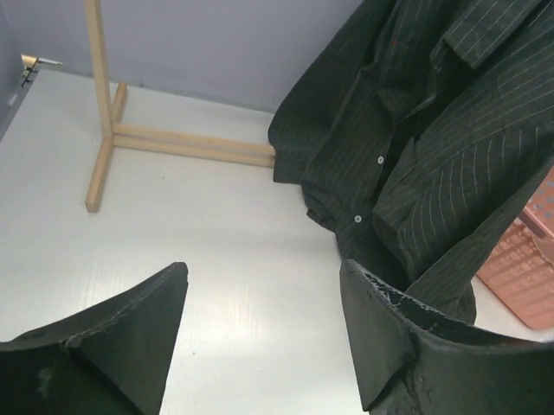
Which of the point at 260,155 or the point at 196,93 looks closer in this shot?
the point at 260,155

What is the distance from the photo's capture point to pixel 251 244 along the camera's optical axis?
0.519 metres

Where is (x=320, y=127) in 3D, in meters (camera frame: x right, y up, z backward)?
(0.072, 0.151, -0.611)

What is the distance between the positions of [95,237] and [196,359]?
0.694ft

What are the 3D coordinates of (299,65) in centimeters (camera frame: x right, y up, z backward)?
(3.6, 29.5, -68.1)

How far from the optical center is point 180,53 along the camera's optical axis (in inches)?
25.10

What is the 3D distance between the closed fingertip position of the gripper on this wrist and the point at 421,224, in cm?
27.6

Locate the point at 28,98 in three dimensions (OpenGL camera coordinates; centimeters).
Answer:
(-41.5, 18.4, -54.7)

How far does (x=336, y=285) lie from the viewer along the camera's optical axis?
0.523 metres

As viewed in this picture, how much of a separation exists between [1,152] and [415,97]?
59.2cm

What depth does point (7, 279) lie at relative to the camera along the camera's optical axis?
391 mm

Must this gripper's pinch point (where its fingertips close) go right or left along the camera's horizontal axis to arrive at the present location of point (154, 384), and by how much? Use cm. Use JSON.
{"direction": "left", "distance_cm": 3.3}

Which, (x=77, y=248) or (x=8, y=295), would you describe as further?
(x=77, y=248)

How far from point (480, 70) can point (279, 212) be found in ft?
1.134

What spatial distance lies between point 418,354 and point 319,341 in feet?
1.398

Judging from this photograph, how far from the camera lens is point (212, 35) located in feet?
2.028

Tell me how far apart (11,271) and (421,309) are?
0.474 metres

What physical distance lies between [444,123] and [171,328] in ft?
1.151

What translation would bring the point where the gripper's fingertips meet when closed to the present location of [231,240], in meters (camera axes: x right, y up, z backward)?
(-0.067, -0.021, -0.364)

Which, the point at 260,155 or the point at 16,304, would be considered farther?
the point at 260,155

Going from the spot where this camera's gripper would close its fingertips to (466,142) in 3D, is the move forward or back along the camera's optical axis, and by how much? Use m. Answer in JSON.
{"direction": "forward", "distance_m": 0.187}

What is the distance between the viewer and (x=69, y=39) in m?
0.598

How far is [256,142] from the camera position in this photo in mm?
652

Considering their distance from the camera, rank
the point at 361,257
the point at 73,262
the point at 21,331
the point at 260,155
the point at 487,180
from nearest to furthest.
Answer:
1. the point at 487,180
2. the point at 21,331
3. the point at 73,262
4. the point at 361,257
5. the point at 260,155

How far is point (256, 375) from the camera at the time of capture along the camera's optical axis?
415 mm

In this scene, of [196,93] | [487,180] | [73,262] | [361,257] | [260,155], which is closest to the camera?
[487,180]

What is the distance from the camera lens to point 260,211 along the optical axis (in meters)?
0.562
